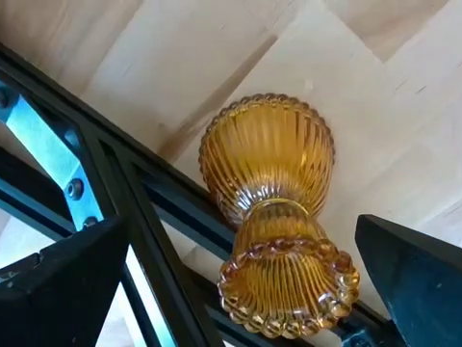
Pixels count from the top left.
Prompt: how far left right up down to get on the amber bottle-shaped holder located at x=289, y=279
I need it in centimeters. Format: JSON Use signs: + is right and down.
Response: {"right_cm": 1.4, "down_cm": 0.7}

Prompt: Estimate the camera's range to the amber bottle-shaped holder. I need it in centimeters. Format: JSON
Response: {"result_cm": 9.6}

